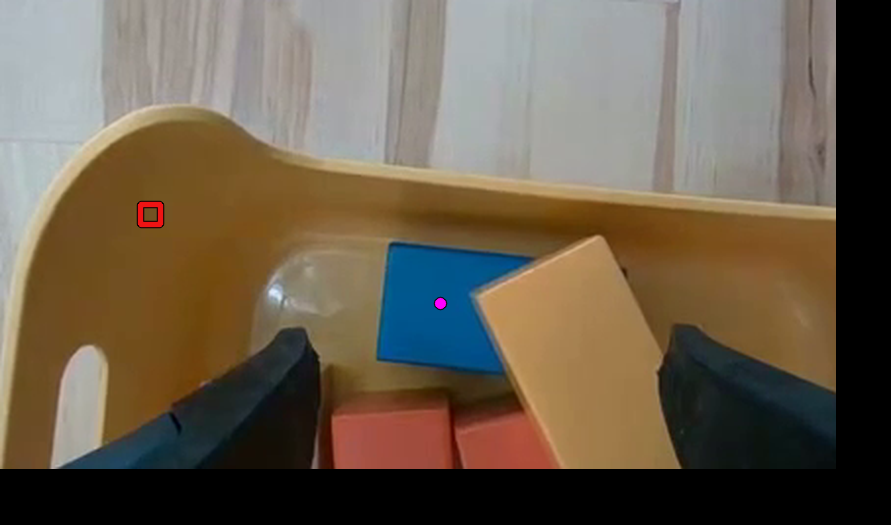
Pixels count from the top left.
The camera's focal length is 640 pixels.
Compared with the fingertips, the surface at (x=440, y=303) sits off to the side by 0.3 inches to the left.
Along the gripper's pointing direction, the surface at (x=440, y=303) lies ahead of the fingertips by 2.1 inches.
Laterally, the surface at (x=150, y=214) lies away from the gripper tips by 2.8 inches to the left.
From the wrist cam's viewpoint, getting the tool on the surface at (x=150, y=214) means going up.
